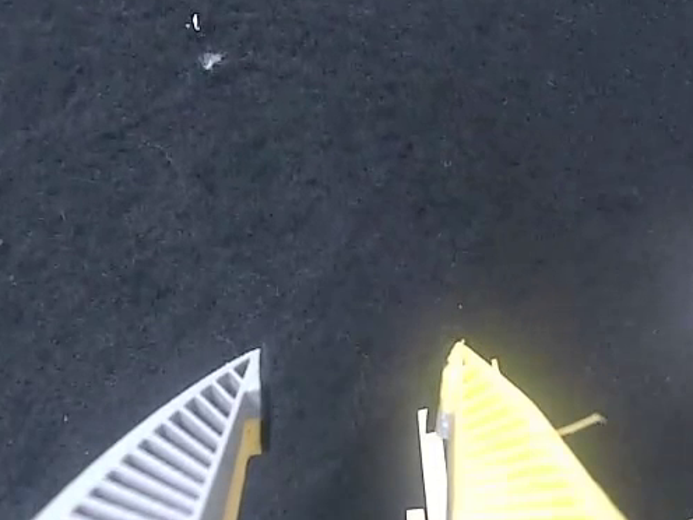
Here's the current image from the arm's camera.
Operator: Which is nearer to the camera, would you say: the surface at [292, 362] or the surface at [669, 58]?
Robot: surface at [292, 362]
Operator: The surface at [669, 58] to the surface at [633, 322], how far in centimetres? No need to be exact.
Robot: 12
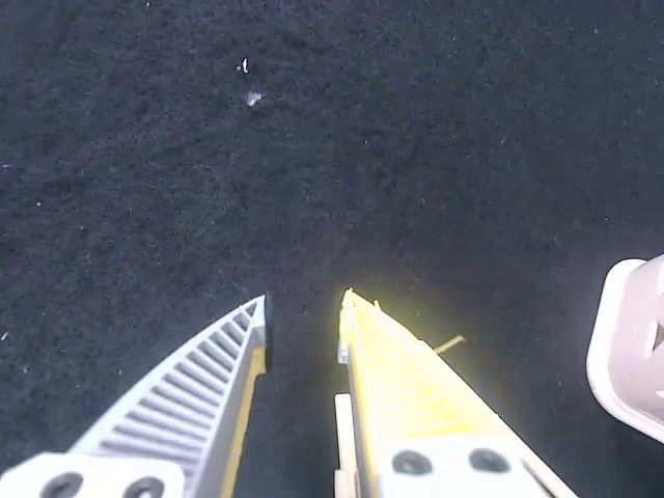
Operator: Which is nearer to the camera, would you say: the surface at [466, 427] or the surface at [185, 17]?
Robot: surface at [466, 427]
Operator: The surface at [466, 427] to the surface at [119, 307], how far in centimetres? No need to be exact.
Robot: 13
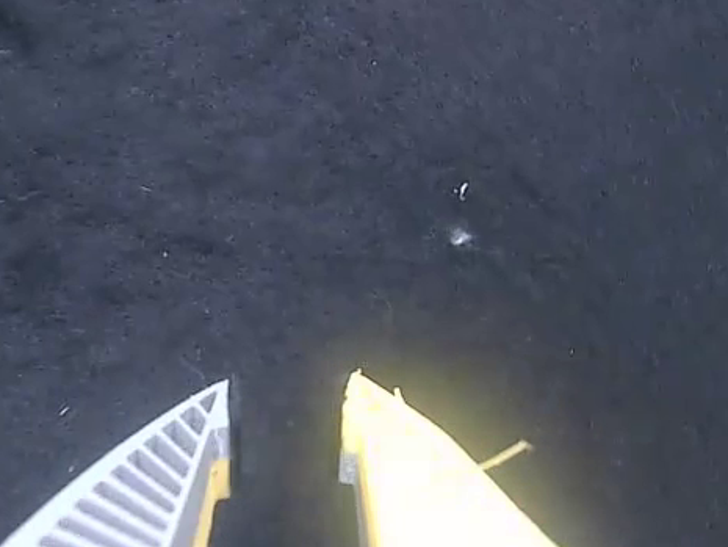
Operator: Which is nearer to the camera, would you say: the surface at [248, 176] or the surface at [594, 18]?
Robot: surface at [248, 176]
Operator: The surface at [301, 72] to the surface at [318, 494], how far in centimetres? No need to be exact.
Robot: 13
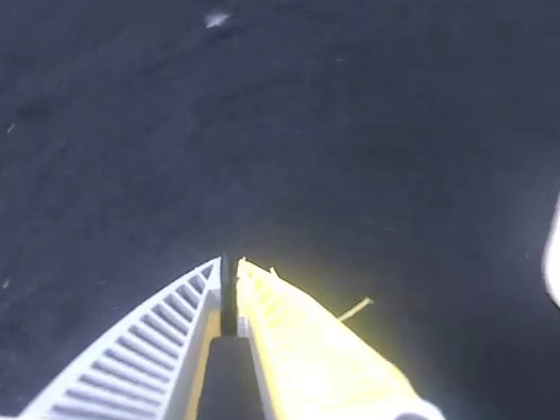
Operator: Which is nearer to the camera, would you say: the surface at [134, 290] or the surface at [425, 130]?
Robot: surface at [134, 290]
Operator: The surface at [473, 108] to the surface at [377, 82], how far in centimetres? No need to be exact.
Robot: 5
